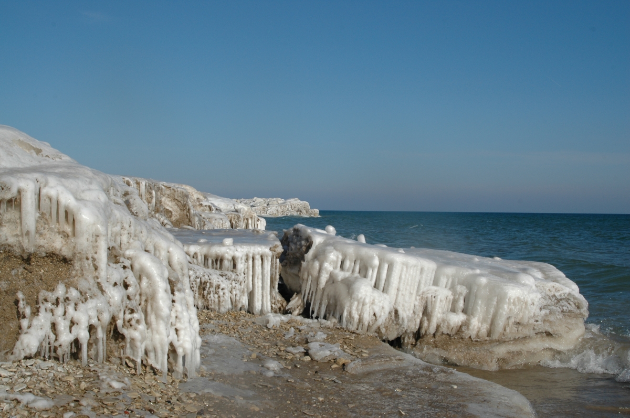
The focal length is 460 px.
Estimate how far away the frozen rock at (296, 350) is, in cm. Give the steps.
Endpoints: (285, 350), (304, 349)
Physical size ≈ 31.0 cm
Size in the image = √((304 - 285)² + (350 - 349)²) = 19 px
Depth = focal length × physical size / size in the image = 460 × 31.0 / 19 = 750.5 cm
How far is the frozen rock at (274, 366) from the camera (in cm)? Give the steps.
Endpoints: (264, 361), (282, 368)
Physical size ≈ 28.0 cm
Size in the image = √((282 - 264)² + (368 - 361)²) = 19 px
Depth = focal length × physical size / size in the image = 460 × 28.0 / 19 = 677.9 cm
